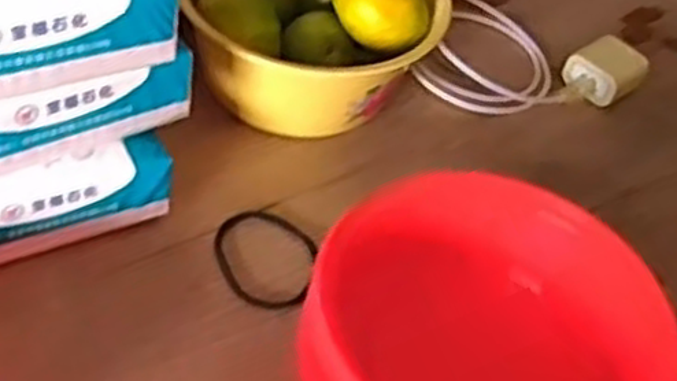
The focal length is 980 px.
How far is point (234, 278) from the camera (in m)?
0.594
